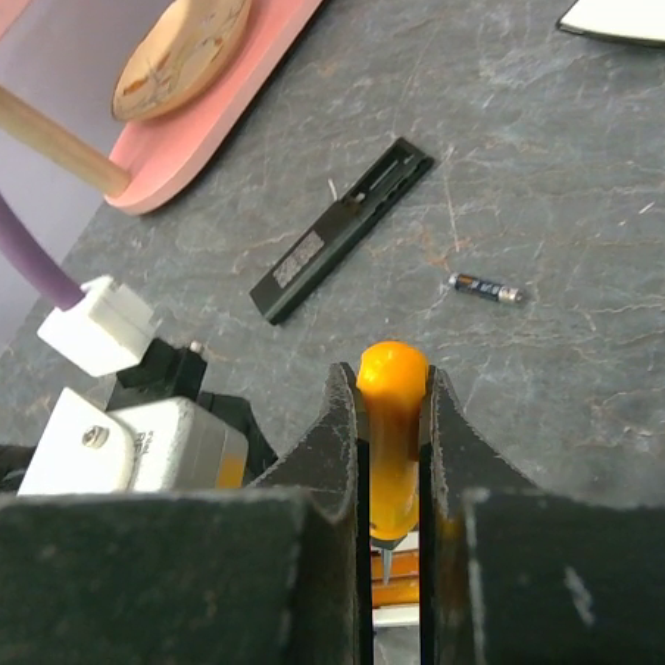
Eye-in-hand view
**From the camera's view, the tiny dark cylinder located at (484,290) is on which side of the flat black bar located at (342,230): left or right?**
Right

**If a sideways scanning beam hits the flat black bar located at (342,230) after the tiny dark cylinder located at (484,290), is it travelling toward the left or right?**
Left

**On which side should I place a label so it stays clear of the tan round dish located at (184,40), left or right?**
Right

